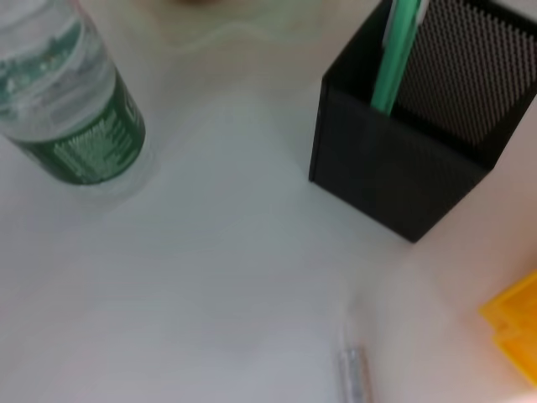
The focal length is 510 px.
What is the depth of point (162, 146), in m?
0.306
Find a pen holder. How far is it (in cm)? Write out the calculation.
Pixel: (419, 143)
Edge pixels: (341, 52), (502, 149)
Apparent span = sqrt((502 - 341)^2 + (149 - 52)^2) = 188 px
Real span ≈ 7.5 cm
Depth = focal length * real span / apparent span = 510 * 7.5 / 188 = 20.3 cm
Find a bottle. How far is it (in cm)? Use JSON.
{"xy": [71, 101], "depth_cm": 20.8}
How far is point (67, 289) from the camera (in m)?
0.277
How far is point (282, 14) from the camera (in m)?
0.338
